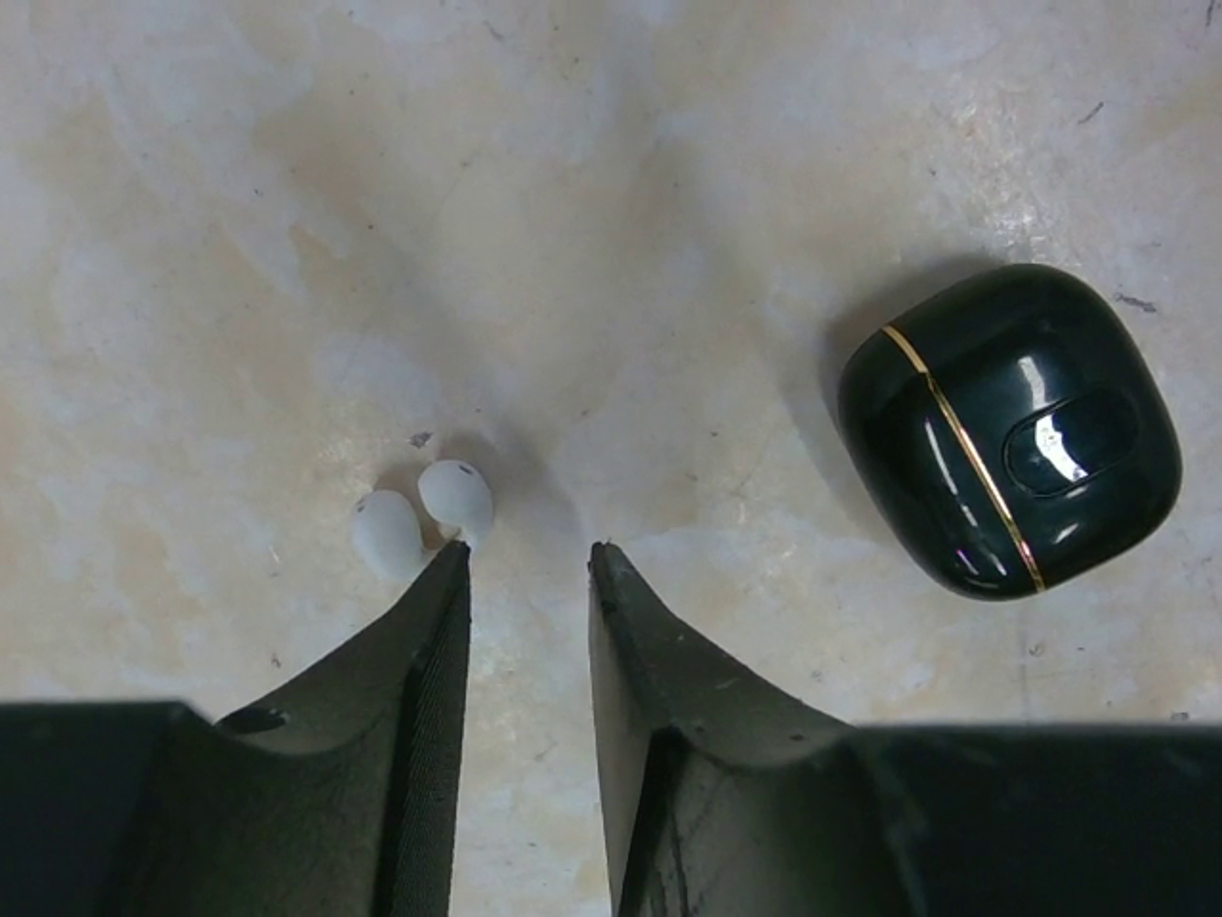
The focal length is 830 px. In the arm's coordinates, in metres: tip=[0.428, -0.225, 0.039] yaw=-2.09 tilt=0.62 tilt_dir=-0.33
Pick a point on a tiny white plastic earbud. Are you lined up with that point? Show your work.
Tiny white plastic earbud: pixel (453, 488)
Going straight down, the gripper lands at: (542, 532)
Gap right in the picture ~ -0.017 m
Gap up in the picture ~ 0.010 m
Picture right, in the arm's axes = (cos(yaw), sin(yaw)) = (cos(-2.09), sin(-2.09)) = (-0.496, -0.868)
Picture up, in the arm's axes = (-sin(yaw), cos(yaw)) = (0.868, -0.496)
Move = gap right * picture right + gap up * picture up = -0.017 * (-0.496, -0.868) + 0.010 * (0.868, -0.496) = (0.017, 0.010) m
Target = tip + move = (0.428, -0.225) + (0.017, 0.010) = (0.445, -0.215) m
Length of the move = sqrt(0.017**2 + 0.010**2) = 0.01972 m
Lined up (within 0.02 m)? 0.01972 < 0.02, so yes
